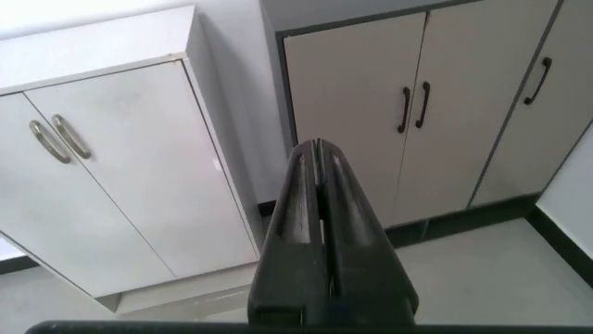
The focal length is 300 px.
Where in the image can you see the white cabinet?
[120,158]

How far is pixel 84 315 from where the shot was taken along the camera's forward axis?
41.27 inches

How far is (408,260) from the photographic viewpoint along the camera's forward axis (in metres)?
1.156
